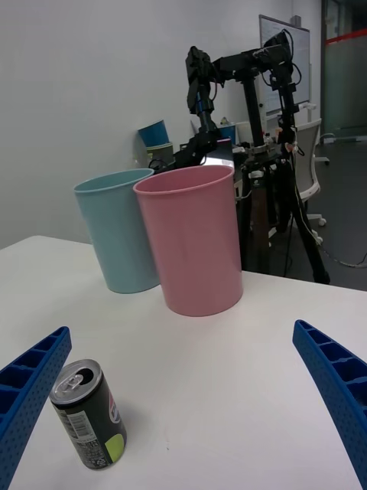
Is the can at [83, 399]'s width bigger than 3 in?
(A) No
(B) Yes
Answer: (A) No
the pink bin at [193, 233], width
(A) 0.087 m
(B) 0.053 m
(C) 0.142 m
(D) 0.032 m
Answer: (C) 0.142 m
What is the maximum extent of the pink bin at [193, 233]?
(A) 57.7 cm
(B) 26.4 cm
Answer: (B) 26.4 cm
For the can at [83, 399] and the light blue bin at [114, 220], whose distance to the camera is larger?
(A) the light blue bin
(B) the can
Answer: (A) the light blue bin
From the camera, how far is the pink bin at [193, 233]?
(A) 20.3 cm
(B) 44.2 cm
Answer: (B) 44.2 cm
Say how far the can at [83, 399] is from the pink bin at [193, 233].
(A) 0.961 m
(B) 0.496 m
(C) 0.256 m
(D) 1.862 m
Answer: (C) 0.256 m
